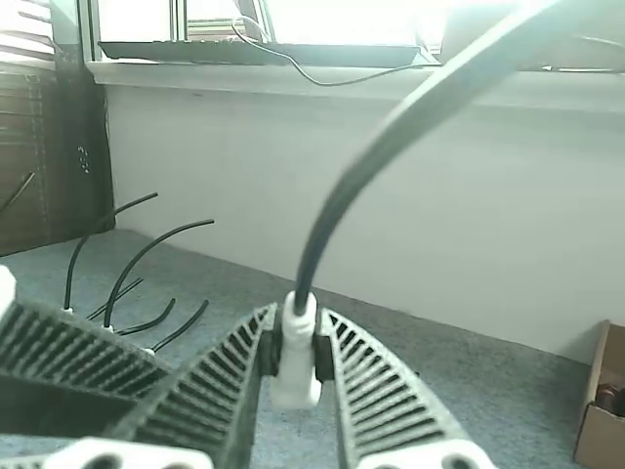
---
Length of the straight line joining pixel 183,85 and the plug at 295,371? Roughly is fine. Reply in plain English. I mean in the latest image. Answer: Just about 55 centimetres.
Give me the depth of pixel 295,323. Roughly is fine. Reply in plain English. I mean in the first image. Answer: It's 11 centimetres away.
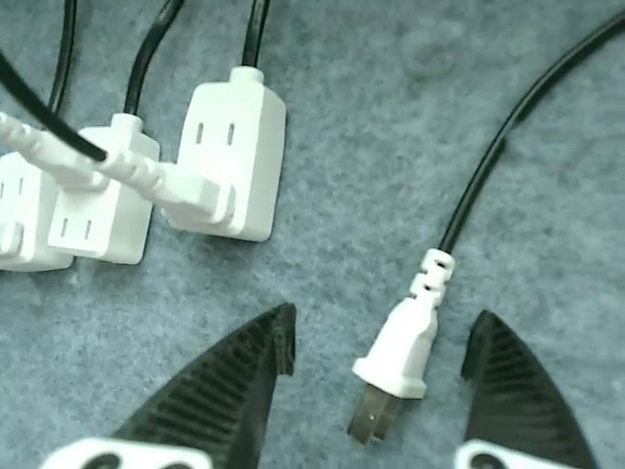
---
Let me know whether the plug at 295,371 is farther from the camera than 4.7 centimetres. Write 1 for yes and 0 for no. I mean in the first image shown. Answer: 1
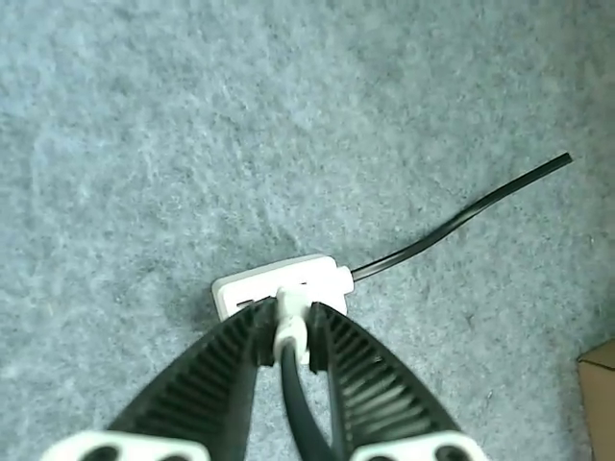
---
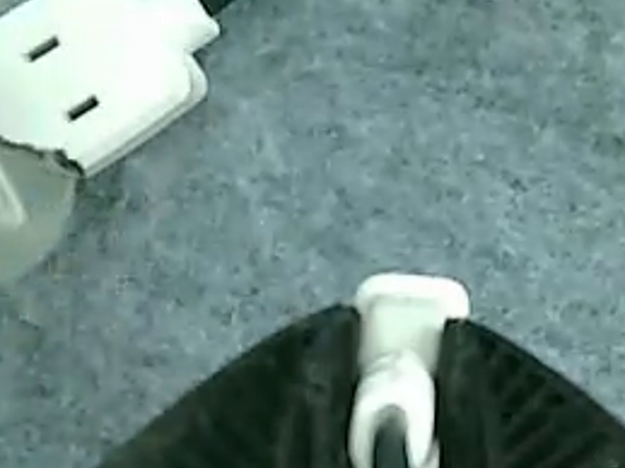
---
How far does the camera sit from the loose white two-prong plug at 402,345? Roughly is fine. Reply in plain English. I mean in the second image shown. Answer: Somewhere near 11 centimetres.
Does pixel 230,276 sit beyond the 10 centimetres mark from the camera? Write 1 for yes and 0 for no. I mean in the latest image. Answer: 1
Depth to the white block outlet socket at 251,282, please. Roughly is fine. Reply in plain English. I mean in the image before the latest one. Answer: It's about 16 centimetres away.
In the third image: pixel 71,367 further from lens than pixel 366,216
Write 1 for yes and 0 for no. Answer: 0
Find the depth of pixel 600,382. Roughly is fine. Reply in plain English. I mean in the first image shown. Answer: About 40 centimetres.
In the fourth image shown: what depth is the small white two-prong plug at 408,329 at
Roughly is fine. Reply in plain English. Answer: The depth is 14 centimetres.
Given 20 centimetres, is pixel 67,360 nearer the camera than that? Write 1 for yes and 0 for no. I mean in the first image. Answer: 1
